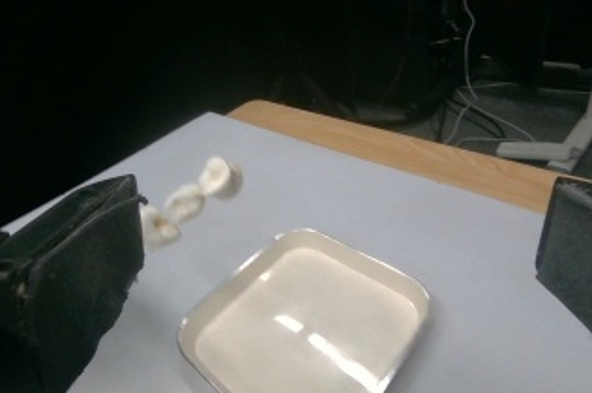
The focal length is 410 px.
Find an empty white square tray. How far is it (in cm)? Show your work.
Location: (313, 319)
Edges: (192, 310), (428, 310)
Size in pixels = 428 - 192 = 236 px
Physical size ~ 17.9 cm
Distance from the camera = focal length * physical size / size in pixels = 410 * 17.9 / 236 = 31.1 cm
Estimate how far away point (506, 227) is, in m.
0.359
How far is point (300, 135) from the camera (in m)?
0.595
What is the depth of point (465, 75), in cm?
179.9
